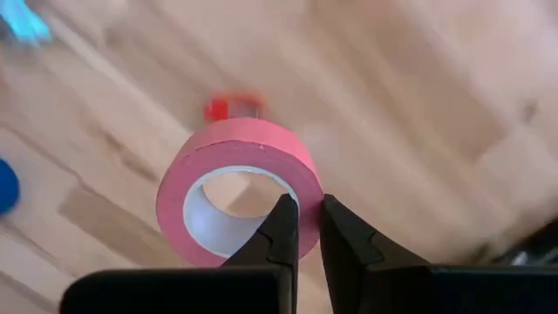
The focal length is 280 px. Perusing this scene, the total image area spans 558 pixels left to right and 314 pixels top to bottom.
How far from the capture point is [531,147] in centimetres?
21.3

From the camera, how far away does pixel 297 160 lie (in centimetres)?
9.1

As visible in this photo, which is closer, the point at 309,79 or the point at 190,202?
the point at 190,202

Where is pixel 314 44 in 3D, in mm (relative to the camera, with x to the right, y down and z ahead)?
(20, -78, 194)

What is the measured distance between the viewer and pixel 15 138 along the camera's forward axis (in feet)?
0.710

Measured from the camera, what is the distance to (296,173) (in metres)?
0.092

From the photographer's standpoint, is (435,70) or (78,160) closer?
(435,70)

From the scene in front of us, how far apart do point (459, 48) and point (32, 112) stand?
31.4 centimetres

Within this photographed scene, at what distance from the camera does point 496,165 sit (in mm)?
217

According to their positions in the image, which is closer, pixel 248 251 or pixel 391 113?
pixel 248 251

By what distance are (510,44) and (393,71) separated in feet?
0.262

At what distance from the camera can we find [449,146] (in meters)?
0.213

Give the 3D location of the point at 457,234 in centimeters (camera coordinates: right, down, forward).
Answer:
(14.5, 6.4, 23.6)

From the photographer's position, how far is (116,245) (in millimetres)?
244

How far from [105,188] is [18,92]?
0.301ft

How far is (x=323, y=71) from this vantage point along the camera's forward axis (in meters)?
0.199

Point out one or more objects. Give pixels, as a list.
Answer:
- pink ring-shaped tape roll (237, 187)
